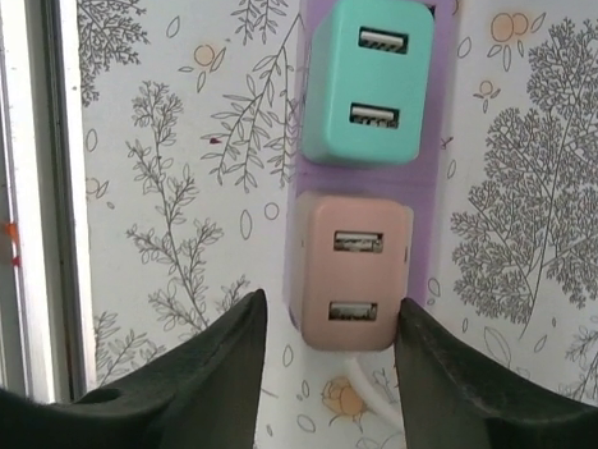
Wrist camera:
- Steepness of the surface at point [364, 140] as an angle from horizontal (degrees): 1
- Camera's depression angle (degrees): 83
